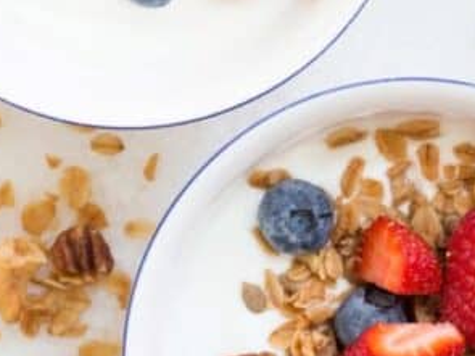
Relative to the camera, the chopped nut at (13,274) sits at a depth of 0.607 m.
